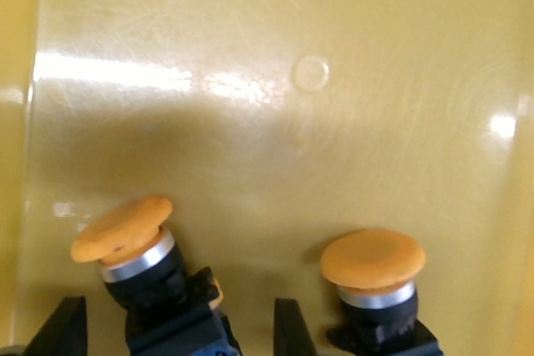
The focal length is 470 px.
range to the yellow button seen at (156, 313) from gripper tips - 1 centimeter.
